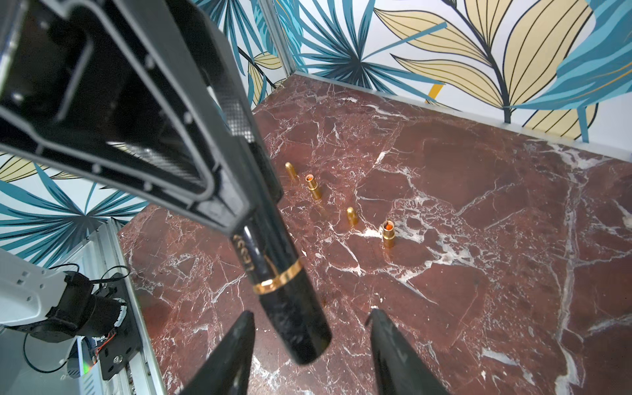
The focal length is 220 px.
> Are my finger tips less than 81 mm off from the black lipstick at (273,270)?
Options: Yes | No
Yes
